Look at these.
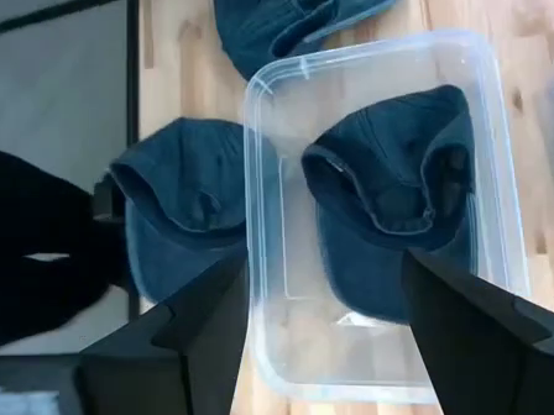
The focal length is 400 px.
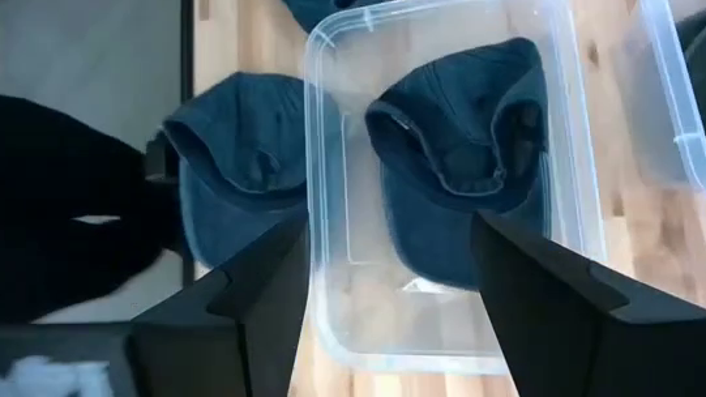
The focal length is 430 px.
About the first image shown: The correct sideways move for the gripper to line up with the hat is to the left.
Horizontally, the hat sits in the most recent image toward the left.
